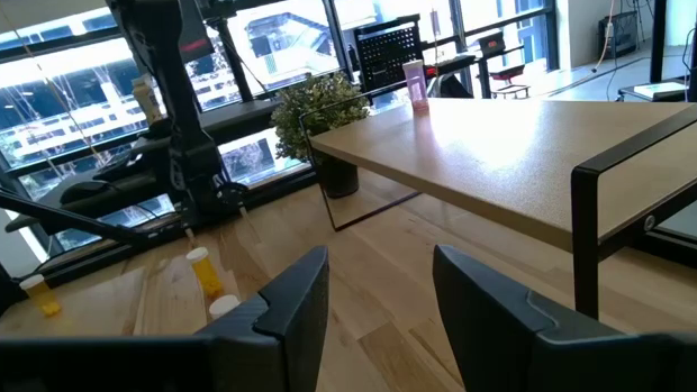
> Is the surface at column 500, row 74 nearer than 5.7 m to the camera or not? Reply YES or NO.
YES
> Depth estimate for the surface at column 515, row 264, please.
38.5 cm
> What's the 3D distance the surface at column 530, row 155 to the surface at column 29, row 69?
297.7 cm
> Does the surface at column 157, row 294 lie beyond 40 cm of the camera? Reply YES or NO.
YES
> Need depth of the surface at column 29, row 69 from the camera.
224.0 cm
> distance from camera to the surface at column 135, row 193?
101.6 cm
